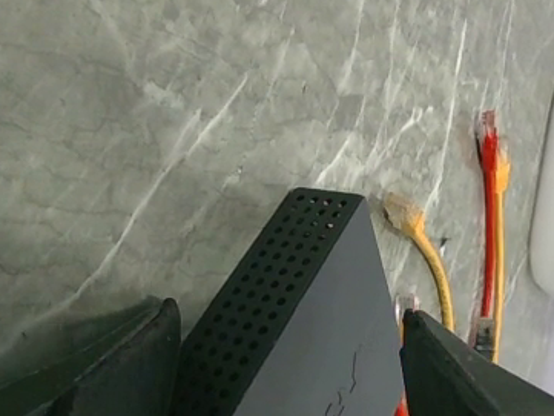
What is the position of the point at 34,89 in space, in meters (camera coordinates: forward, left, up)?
(0.117, 0.046, 0.022)

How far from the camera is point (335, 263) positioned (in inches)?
6.94

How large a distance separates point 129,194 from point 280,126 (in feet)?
0.207

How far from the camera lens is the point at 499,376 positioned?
0.316 ft

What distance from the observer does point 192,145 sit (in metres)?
0.156

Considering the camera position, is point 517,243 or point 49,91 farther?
point 517,243

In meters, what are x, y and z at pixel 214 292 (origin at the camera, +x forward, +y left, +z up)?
(0.169, 0.017, -0.024)

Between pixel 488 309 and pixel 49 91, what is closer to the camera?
pixel 49 91

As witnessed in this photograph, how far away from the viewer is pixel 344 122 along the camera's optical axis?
0.732 ft

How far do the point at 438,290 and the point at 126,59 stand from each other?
0.257 meters

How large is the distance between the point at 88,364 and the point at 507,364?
0.537 meters

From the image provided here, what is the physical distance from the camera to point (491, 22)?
0.374 meters

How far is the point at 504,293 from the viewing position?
504mm

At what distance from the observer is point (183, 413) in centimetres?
14.2

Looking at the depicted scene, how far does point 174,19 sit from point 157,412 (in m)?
0.090

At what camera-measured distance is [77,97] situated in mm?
126

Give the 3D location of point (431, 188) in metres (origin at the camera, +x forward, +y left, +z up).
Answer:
(0.315, -0.082, 0.010)

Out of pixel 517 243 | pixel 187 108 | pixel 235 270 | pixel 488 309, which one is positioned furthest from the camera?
pixel 517 243

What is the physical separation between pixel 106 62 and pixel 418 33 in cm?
18.1

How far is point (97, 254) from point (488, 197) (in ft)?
1.089

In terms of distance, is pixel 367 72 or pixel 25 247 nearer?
pixel 25 247

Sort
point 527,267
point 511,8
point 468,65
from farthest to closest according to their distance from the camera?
point 527,267, point 511,8, point 468,65

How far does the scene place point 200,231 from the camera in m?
0.162
